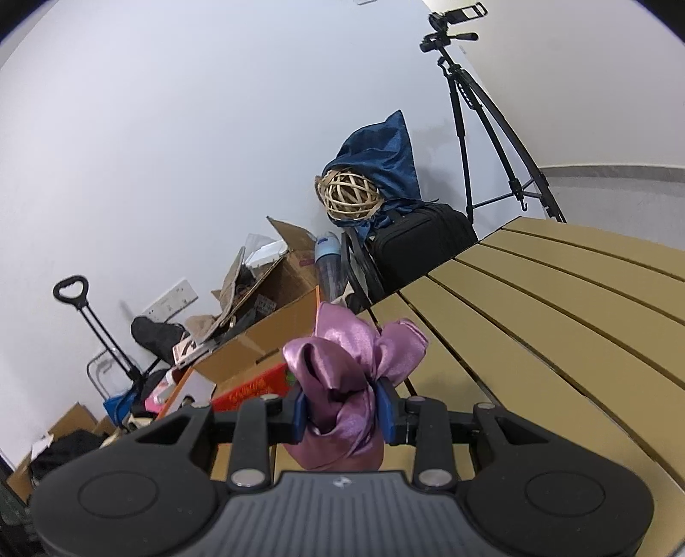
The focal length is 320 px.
Operator: What is the distance between the camera and the bunched purple satin cloth located at (x=347, y=377)?
(A) 27.2cm
(B) 12.6cm
Robot: B
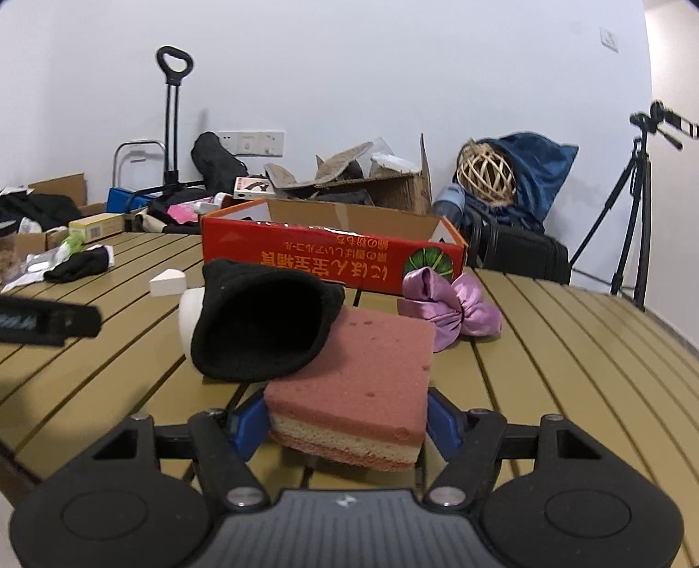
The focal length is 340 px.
Operator: What is the distance between the camera and the surface at (x=437, y=162)?
(A) 108.9cm
(B) 56.6cm
(C) 29.4cm
Robot: A
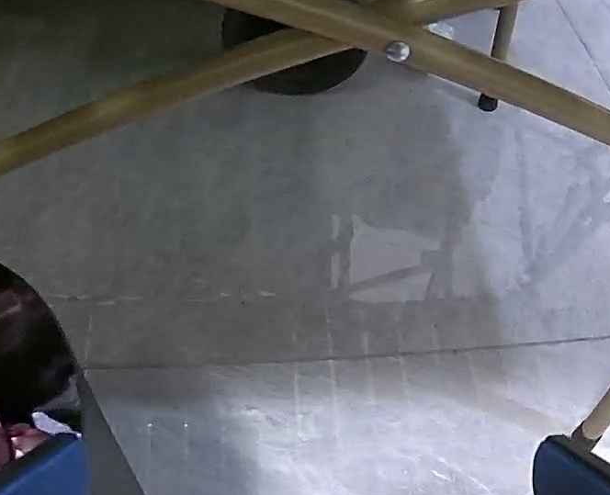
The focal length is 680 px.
Operator: What is the distance between the camera and the surface at (x=589, y=216)?
(A) 69.8cm
(B) 35.8cm
Robot: A
